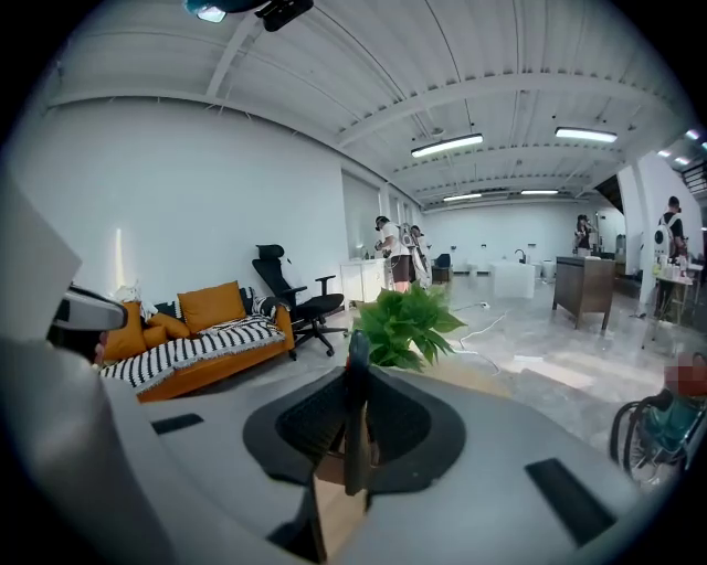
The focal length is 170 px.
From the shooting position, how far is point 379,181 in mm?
3614

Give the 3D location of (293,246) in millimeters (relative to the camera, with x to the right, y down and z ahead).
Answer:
(-770, -468, 1938)

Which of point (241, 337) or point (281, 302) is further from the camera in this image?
point (281, 302)

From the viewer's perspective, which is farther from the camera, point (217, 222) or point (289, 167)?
point (289, 167)

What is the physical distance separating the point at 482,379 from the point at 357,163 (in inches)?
146.42

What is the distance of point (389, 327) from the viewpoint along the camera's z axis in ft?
1.111

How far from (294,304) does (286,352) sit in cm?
54.4

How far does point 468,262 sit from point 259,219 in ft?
17.756

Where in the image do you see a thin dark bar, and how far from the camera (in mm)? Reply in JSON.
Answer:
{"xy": [356, 407], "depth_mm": 98}

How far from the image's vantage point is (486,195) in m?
3.888

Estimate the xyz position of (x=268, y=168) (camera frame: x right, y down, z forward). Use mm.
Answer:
(-1032, -1382, 1601)

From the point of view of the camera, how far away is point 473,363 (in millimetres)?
1022

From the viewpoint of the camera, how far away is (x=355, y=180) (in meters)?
3.129

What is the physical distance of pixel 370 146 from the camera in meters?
2.531

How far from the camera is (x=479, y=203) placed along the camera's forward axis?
4058mm

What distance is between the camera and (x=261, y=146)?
1.477 metres

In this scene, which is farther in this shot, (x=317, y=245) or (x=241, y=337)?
(x=317, y=245)

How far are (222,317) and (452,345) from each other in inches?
78.15
